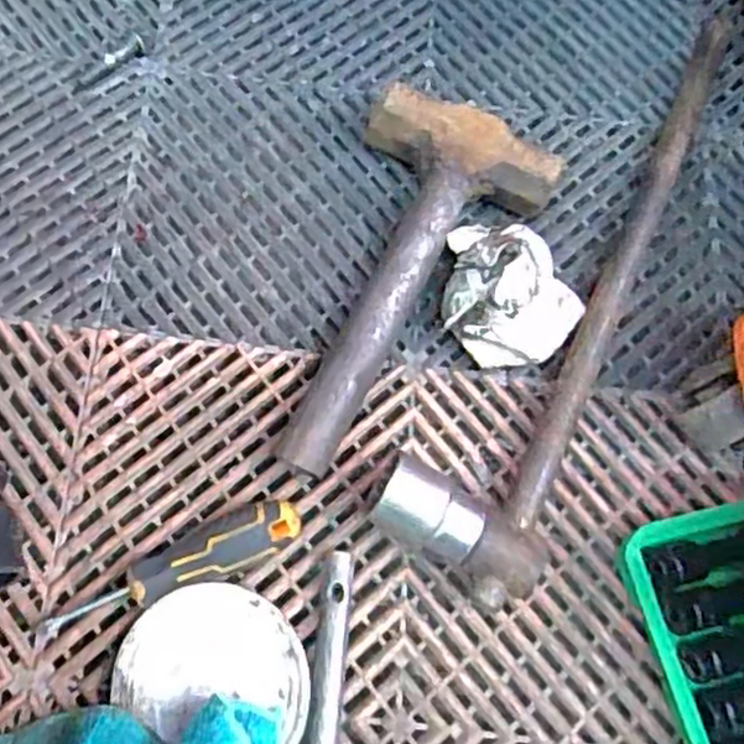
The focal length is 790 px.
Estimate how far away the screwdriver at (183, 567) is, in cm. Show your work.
Edge pixels: (36, 641), (297, 511)
Actual size parallel to the image plane: about 16.2 cm
Apparent size = sqrt((297 - 36)^2 + (641 - 511)^2) = 292 px
Distance = focal length * actual size / apparent size = 790 * 16.2 / 292 = 43.8 cm
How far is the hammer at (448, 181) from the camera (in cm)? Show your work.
Edge pixels: (540, 146), (281, 461)
Actual size parallel to the image plane: about 25.4 cm
Apparent size = sqrt((540 - 281)^2 + (461 - 146)^2) = 408 px
Distance = focal length * actual size / apparent size = 790 * 25.4 / 408 = 49.2 cm
